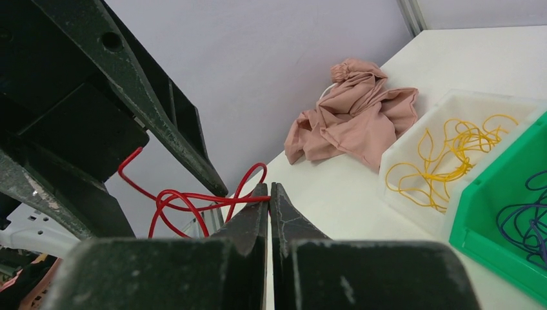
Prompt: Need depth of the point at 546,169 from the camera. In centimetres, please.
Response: Somewhere near 29.7 centimeters.

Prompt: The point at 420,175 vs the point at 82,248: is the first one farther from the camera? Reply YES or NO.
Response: YES

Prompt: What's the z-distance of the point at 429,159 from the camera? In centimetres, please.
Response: Looks like 39.5 centimeters.

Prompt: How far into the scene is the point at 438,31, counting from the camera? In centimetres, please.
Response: It's 66.9 centimeters away.

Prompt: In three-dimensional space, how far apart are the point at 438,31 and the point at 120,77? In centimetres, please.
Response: They're about 77.1 centimeters apart.

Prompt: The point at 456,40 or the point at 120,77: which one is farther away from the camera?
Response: The point at 456,40 is the more distant one.

